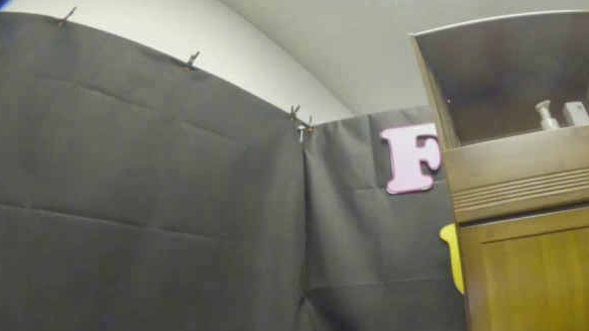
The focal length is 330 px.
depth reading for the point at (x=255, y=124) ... 132.5 cm
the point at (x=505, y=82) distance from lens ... 81.6 cm
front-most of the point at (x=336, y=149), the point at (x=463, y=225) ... The point at (x=463, y=225)
